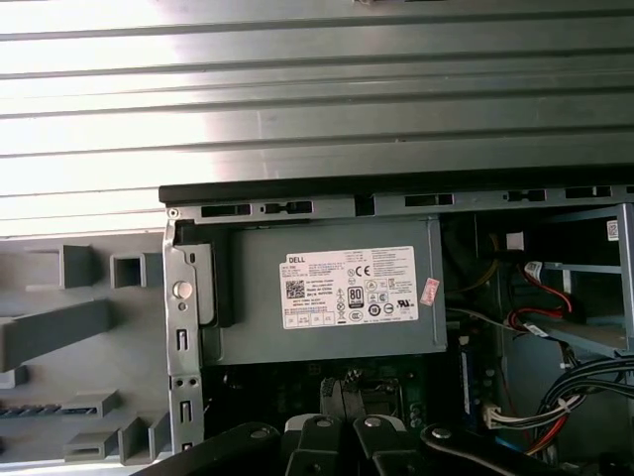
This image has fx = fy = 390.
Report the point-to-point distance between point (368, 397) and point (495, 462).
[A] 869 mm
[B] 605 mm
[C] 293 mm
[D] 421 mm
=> [C] 293 mm
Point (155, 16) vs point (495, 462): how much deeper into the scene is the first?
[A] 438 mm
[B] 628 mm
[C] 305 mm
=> [C] 305 mm
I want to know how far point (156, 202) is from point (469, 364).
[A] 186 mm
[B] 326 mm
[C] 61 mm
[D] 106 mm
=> [B] 326 mm
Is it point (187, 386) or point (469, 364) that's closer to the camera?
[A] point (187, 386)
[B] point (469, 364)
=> [A] point (187, 386)
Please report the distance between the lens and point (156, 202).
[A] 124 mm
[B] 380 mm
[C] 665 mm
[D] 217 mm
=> [B] 380 mm
